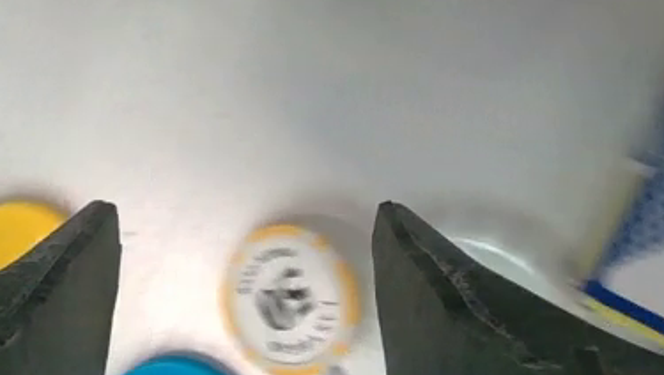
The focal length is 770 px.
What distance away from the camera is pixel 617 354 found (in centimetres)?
8.3

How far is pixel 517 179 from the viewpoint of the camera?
0.648 feet

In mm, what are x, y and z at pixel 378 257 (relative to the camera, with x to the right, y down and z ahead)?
(8, 13, 147)

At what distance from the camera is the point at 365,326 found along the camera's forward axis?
0.667 feet

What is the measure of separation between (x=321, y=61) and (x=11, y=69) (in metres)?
0.094

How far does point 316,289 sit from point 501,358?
0.393ft

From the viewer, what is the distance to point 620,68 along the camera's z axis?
0.191m

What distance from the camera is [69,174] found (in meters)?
0.218

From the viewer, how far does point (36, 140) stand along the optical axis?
0.218 meters

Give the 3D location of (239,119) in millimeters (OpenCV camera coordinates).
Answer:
(-26, -19, 208)

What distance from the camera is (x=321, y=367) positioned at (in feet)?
0.650

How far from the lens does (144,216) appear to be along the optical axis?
215 millimetres

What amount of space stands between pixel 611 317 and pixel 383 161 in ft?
0.212

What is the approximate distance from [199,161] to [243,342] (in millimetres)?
50

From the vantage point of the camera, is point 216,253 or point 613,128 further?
point 216,253

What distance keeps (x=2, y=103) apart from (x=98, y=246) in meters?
0.119

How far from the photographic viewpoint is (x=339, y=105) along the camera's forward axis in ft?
0.665

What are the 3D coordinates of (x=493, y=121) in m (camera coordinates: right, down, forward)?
(0.040, -0.017, 0.197)

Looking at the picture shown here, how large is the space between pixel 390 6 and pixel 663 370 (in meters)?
0.138
